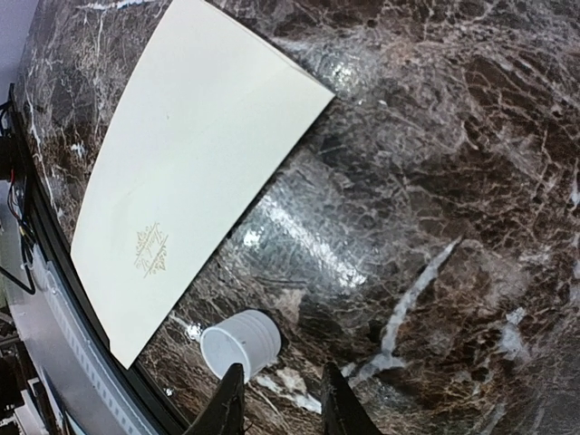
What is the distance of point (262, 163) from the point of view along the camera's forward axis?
109 mm

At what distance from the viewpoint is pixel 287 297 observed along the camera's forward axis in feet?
0.370

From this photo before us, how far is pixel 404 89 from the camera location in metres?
0.083

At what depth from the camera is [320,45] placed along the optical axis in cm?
9.5

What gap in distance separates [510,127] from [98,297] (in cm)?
25.0

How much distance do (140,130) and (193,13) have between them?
65 millimetres

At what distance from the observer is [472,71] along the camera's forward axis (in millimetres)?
71

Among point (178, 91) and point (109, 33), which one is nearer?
point (178, 91)

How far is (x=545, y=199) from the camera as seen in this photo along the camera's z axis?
0.213 ft

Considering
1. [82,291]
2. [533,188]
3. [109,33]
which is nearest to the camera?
[533,188]

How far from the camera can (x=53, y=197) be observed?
0.787ft

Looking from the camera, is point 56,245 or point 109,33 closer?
point 109,33

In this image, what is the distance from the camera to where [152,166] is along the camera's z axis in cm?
14.2

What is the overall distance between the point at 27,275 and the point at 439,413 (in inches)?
18.20

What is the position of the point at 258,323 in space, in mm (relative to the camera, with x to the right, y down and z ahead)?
(-9, 40, 113)

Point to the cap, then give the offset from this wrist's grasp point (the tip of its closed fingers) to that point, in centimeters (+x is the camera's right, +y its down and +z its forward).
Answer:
(240, 343), offset (-1.4, -0.9, 0.8)

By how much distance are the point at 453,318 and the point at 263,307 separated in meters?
0.071

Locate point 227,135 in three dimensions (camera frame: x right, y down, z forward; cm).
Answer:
(-2.1, -3.2, 11.7)
